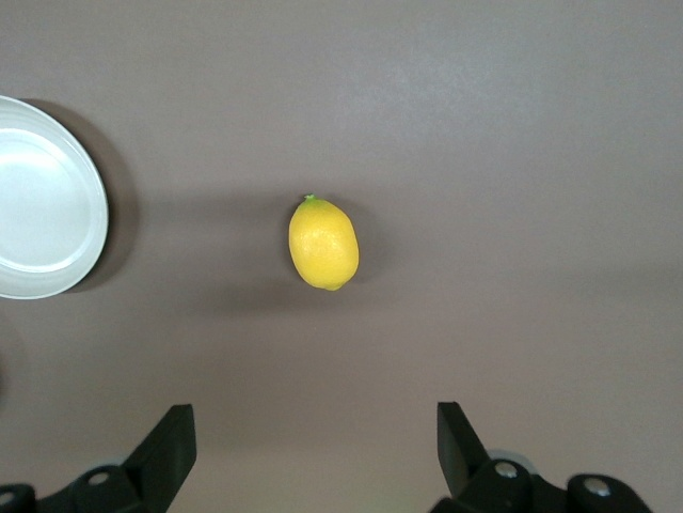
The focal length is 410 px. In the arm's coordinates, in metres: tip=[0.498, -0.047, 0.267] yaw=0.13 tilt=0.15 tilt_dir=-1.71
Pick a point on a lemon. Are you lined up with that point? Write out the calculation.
Lemon: pixel (323, 245)
Where the gripper would land: (338, 262)
Offset right in the picture ≈ -0.013 m
Offset up in the picture ≈ 0.016 m
Picture right, in the arm's axes = (cos(yaw), sin(yaw)) = (cos(0.13), sin(0.13)) = (0.992, 0.130)
Picture up, in the arm's axes = (-sin(yaw), cos(yaw)) = (-0.130, 0.992)
Move = offset right × picture right + offset up × picture up = -0.013 × (0.992, 0.130) + 0.016 × (-0.130, 0.992) = (-0.015, 0.014) m
Goal = tip + move = (0.498, -0.047) + (-0.015, 0.014) = (0.483, -0.033) m
Distance to move = √((-0.015)² + 0.014²) = 0.021 m
Lined up (within 0.02 m)? 0.021 ≥ 0.02, so no
